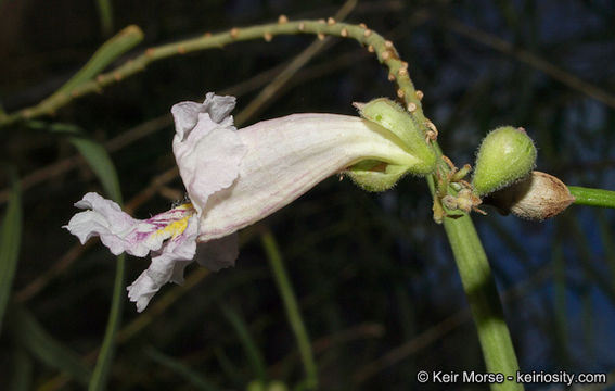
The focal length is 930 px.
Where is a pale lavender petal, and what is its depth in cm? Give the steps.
Position in the image: (123, 226)
Edges: (71, 219), (174, 232)
Size in pixels = √((174 − 71)² + (232 − 219)²) = 104 px
Physical size ≈ 1.1 cm
Distance = focal length × physical size ÷ size in pixels = 930 × 1.1 ÷ 104 = 9.8 cm
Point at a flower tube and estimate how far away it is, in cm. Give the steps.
Position in the image: (242, 184)
Edges: (82, 242), (414, 128)
Size in pixels = √((414 − 82)² + (242 − 128)²) = 351 px
Physical size ≈ 3.7 cm
Distance = focal length × physical size ÷ size in pixels = 930 × 3.7 ÷ 351 = 9.8 cm
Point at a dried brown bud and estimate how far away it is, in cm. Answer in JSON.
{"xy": [533, 197], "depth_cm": 9.3}
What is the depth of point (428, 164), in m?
0.09
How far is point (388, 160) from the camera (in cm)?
9.5
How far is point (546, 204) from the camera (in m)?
0.09
